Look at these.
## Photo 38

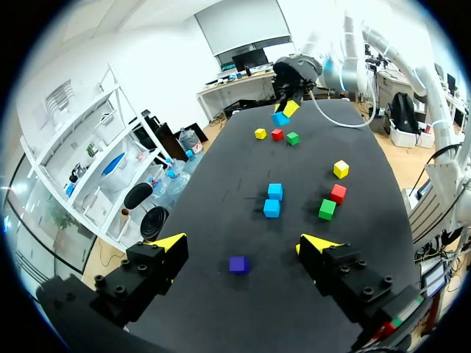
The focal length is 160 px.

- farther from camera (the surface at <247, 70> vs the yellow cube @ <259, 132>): The surface at <247, 70>
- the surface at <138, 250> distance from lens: 6 cm
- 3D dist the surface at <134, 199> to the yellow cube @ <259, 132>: 110 cm
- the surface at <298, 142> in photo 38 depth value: 49 cm
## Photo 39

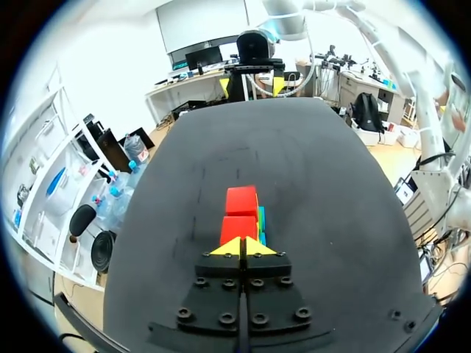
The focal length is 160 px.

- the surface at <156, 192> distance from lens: 35 cm
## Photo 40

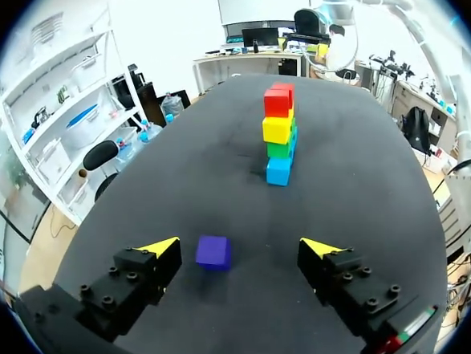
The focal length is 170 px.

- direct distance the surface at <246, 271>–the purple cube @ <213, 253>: 4 cm
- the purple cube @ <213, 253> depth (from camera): 16 cm
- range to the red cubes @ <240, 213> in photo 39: 15 cm
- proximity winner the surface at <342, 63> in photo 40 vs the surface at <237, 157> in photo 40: The surface at <237, 157> in photo 40
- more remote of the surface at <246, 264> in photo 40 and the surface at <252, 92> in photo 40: The surface at <252, 92> in photo 40
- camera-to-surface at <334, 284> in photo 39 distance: 17 cm
